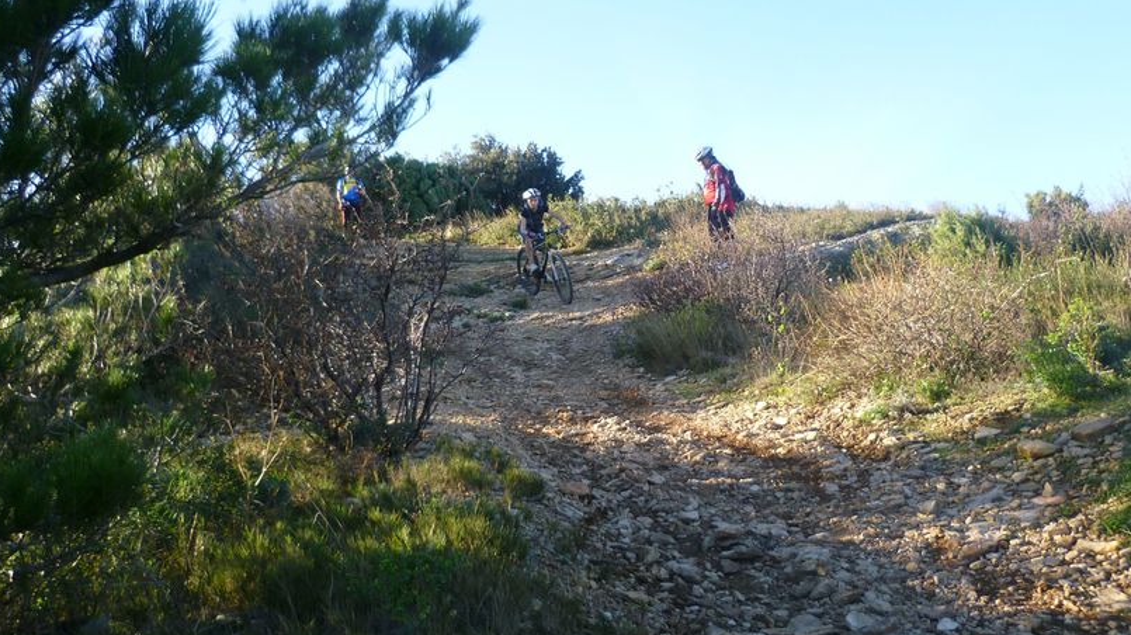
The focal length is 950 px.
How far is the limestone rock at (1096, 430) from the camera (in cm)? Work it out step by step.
Edges: (1069, 435), (1117, 423)
True size ~ 27.6 cm
Apparent size = sqrt((1117 - 1069)**2 + (435 - 423)**2) = 49 px
Depth = focal length * true size / apparent size = 950 * 27.6 / 49 = 535.1 cm
